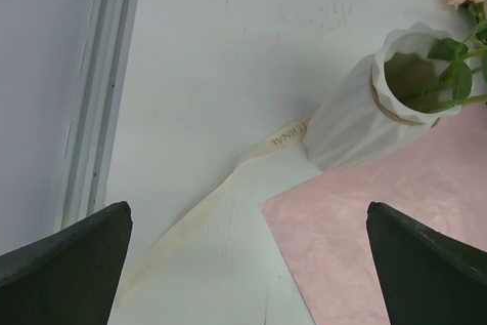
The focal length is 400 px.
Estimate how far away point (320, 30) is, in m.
0.528
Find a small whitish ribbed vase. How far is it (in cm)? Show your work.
Location: (362, 123)
Edges: (358, 64), (409, 142)
Apparent span = √((409 - 358)² + (142 - 64)²) = 93 px
True span ≈ 7.2 cm
Depth = focal length · true span / apparent span = 400 · 7.2 / 93 = 31.0 cm
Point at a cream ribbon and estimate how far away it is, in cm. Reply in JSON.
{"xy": [175, 238], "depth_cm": 47.6}
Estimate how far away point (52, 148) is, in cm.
52.1
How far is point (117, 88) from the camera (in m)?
0.510
